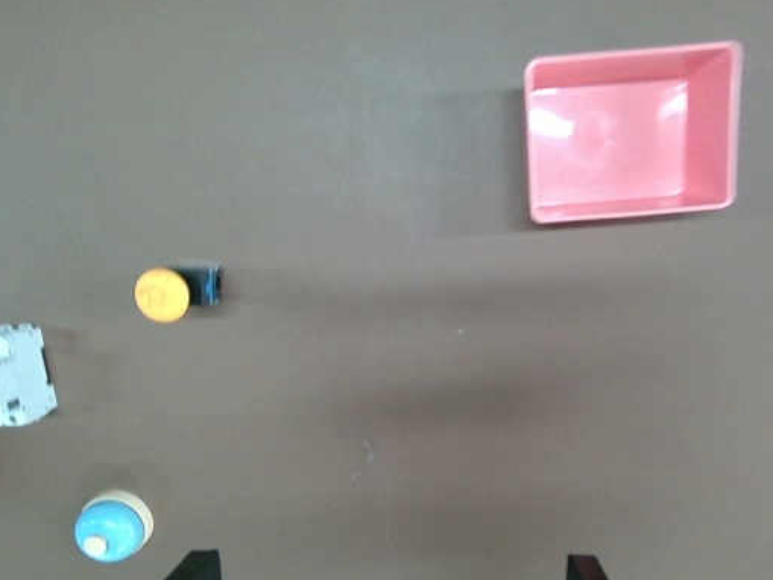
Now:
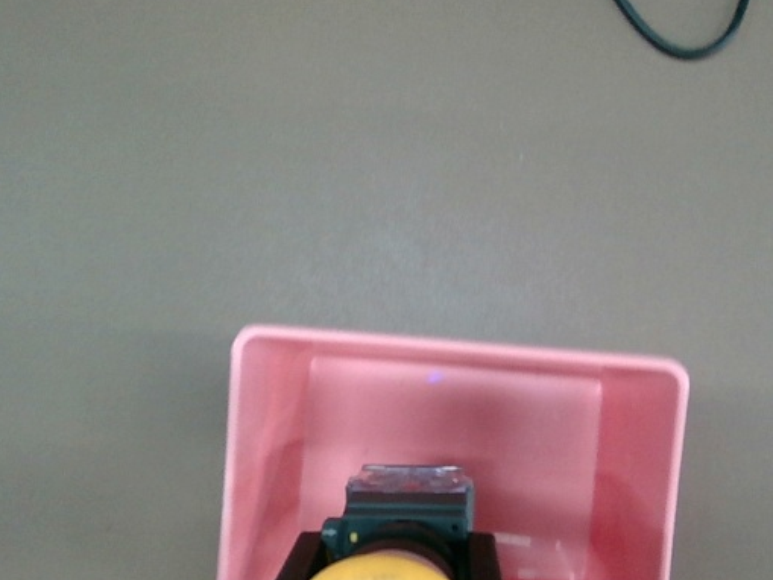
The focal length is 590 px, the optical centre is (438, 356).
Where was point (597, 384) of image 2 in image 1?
[680, 80]
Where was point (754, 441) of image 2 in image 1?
[768, 98]
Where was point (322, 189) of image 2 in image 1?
out of view
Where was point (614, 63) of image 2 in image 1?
out of view
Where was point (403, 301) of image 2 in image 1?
[569, 50]
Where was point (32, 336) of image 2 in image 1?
[368, 107]
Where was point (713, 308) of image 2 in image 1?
[742, 23]
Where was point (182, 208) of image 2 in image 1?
[439, 16]
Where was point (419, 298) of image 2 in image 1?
[578, 46]
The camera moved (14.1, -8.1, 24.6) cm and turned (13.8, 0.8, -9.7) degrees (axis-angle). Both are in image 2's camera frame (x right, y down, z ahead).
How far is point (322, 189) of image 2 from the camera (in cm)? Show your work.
Same point in image 1: out of view, so can't triangulate
Estimated depth ≈ 25.6 cm
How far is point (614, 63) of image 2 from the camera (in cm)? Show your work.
Same point in image 1: out of view, so can't triangulate
Estimated depth ≈ 25.5 cm
